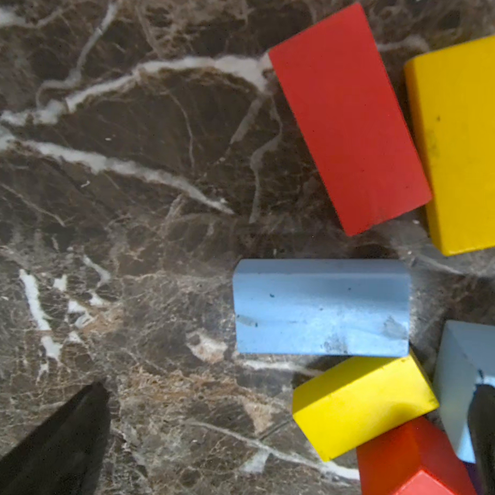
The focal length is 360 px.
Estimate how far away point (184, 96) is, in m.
0.13
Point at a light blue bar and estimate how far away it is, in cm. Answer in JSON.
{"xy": [308, 305], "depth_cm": 12.3}
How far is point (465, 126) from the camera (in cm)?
10.7
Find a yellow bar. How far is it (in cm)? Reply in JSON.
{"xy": [461, 80], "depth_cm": 10.4}
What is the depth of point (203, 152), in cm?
12.9
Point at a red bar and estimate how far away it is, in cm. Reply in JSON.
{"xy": [329, 66], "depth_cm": 10.5}
